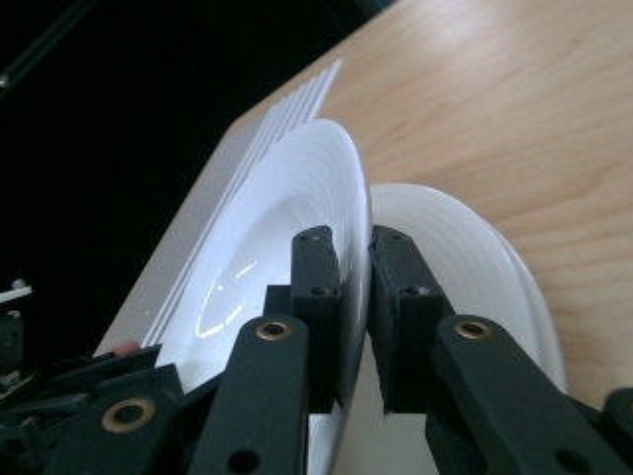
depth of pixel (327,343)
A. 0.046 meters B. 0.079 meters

B

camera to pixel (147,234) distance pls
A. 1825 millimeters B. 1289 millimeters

B

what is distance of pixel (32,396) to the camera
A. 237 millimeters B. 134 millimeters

A

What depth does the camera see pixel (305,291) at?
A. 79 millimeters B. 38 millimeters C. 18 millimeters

A

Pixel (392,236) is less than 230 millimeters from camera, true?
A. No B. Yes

B

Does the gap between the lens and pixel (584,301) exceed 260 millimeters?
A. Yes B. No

B

